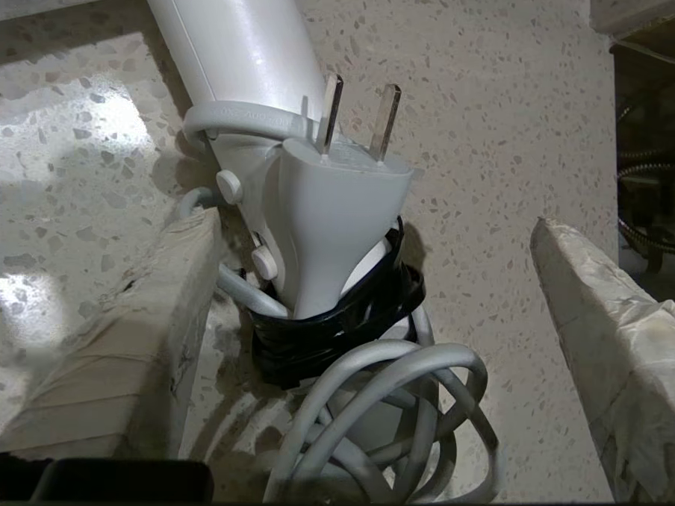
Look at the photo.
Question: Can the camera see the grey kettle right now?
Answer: no

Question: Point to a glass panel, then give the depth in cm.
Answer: not visible

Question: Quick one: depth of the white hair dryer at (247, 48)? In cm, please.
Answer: 10.6

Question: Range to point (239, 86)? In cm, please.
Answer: 10.8

